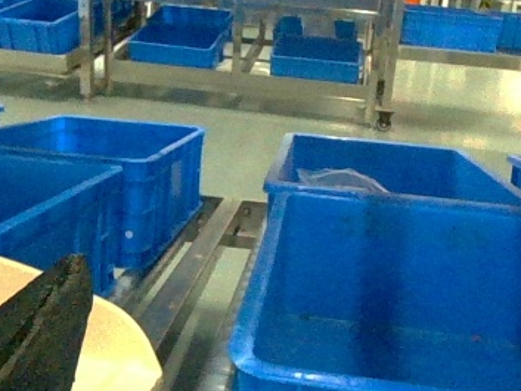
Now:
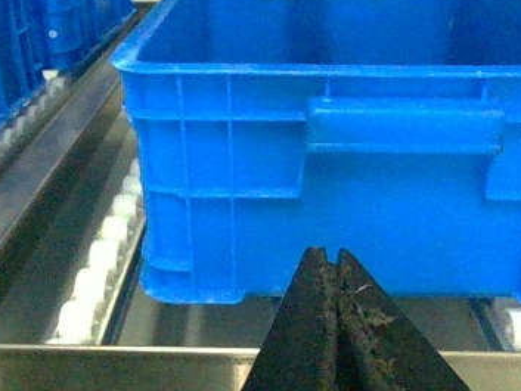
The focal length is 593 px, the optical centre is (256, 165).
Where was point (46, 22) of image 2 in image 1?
[125, 223]
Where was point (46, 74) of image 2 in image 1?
[115, 273]
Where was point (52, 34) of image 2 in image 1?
[128, 235]
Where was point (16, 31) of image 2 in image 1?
[100, 237]
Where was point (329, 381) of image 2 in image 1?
on the gripper
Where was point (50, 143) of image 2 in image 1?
hidden
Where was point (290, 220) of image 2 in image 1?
out of view
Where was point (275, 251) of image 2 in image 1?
out of view
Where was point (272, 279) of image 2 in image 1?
out of view
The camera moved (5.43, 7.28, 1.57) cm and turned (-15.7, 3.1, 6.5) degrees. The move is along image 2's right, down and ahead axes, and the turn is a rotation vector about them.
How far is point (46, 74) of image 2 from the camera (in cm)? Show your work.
In image 1: (115, 273)
Lens distortion: small
Without the rotation = (115, 273) rotated by (15.7, -3.1, -6.5) degrees = (87, 127)
Parallax in y = 127 - 74 = 53 px
Pixels from centre = 127 - 165 = -38 px
Depth = (focal length · move down - pixels from centre · move ahead) / parallax = (593 · 7.28 - (-38) · 1.57) / 53 = (4317.04 - (-59.66)) / 53 = 4376.7 / 53 = 82.6 cm
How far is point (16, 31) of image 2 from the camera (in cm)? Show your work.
In image 1: (100, 237)
Lens distortion: small
Without the rotation = (100, 237) rotated by (15.7, -3.1, -6.5) degrees = (65, 93)
Parallax in y = 93 - 31 = 62 px
Pixels from centre = 93 - 165 = -72 px
Depth = (focal length · move down - pixels from centre · move ahead) / parallax = (593 · 7.28 - (-72) · 1.57) / 62 = (4317.04 - (-113.04)) / 62 = 4430.08 / 62 = 71.5 cm
